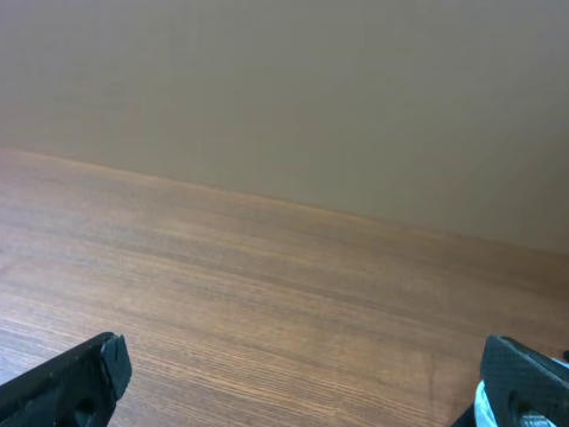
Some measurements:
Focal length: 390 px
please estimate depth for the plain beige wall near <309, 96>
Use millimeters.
I'd estimate 556 mm.
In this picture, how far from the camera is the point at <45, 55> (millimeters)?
That's 643 mm.
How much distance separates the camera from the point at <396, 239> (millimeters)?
Roughly 562 mm.
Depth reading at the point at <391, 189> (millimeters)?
About 585 mm.
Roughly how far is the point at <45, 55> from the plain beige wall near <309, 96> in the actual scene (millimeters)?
About 444 mm apart.
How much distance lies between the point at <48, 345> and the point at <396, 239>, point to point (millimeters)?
I get 437 mm.
